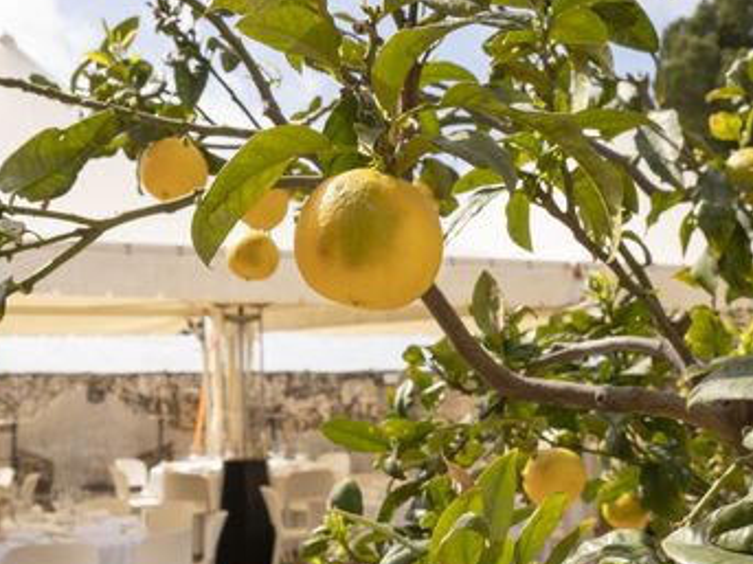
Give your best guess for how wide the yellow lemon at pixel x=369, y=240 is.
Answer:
About 7.3cm, judging by the image.
